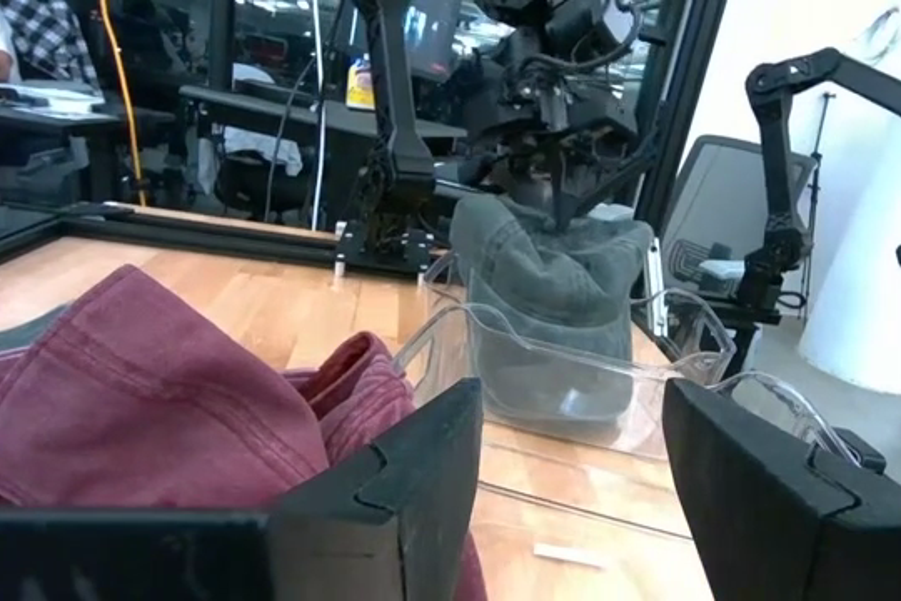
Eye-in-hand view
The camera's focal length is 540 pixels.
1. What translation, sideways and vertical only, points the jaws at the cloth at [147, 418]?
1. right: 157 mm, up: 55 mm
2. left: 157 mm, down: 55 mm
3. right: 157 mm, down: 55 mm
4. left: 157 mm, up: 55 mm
2
